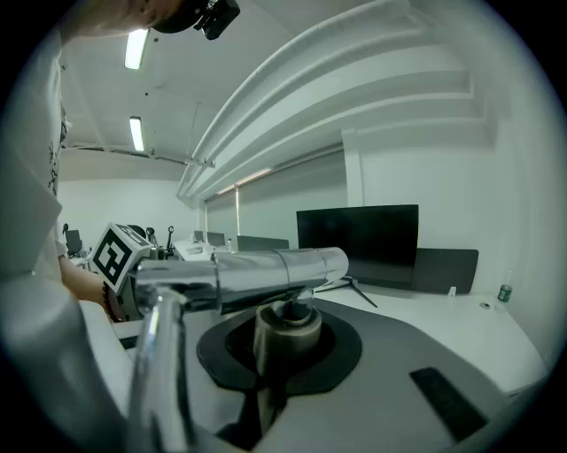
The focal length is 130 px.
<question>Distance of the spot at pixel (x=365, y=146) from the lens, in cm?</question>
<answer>69.9 centimeters</answer>
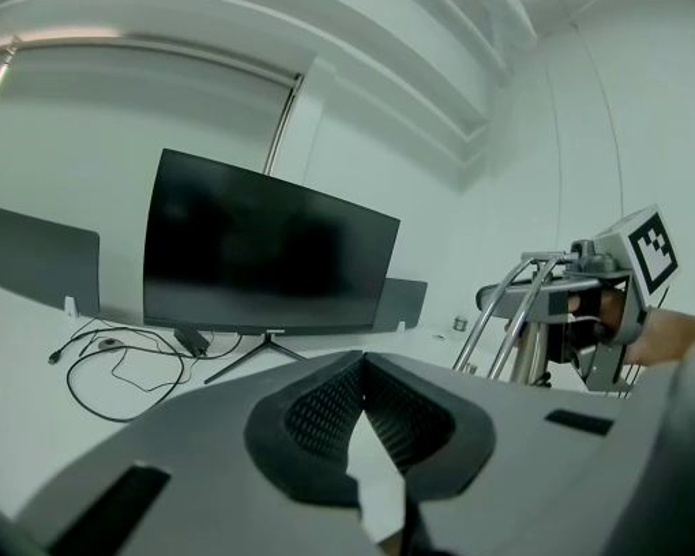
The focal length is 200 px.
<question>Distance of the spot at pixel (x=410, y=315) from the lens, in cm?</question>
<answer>93.1 centimeters</answer>
